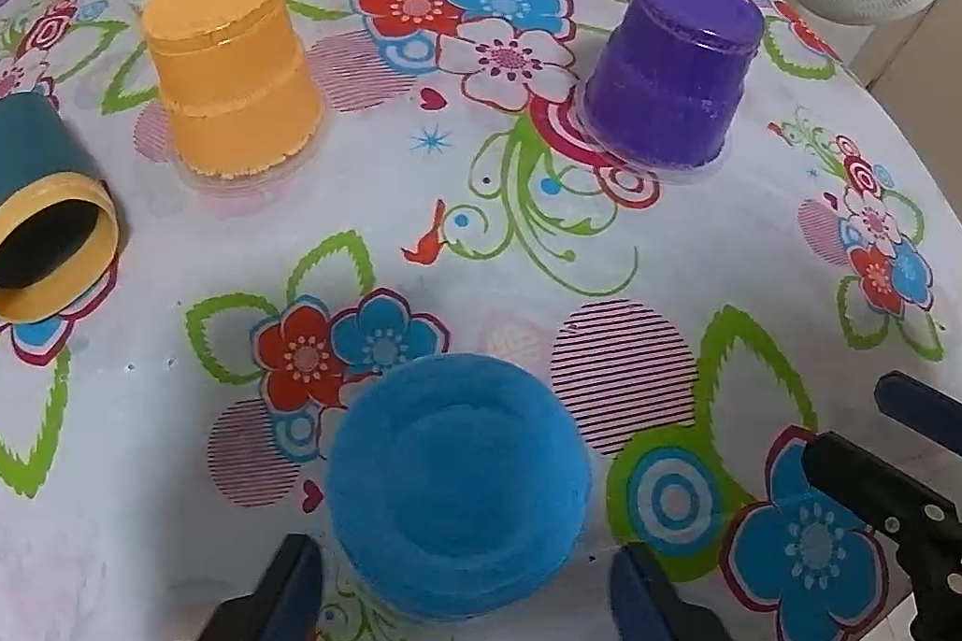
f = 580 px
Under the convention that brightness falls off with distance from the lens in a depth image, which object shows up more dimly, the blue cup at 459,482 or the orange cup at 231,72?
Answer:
The orange cup.
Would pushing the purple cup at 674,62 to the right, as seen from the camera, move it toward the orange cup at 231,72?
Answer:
No.
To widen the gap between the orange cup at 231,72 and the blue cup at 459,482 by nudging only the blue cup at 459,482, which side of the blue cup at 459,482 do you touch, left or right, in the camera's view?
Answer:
Left.
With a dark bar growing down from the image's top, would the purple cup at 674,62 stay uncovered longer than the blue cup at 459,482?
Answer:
No.
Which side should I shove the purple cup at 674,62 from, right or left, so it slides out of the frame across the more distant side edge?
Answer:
Right.
